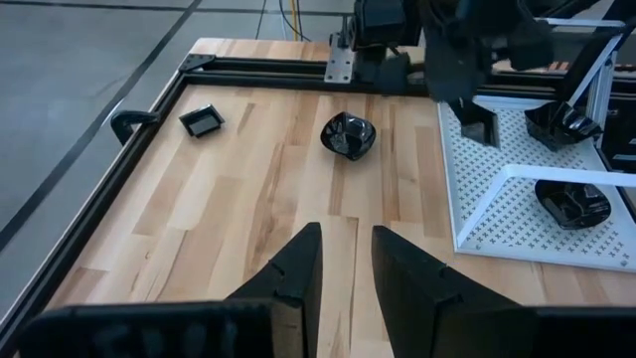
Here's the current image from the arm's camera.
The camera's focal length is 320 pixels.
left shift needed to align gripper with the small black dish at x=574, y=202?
nope
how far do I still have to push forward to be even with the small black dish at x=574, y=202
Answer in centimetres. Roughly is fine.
28 cm
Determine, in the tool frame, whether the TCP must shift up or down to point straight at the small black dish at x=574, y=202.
down
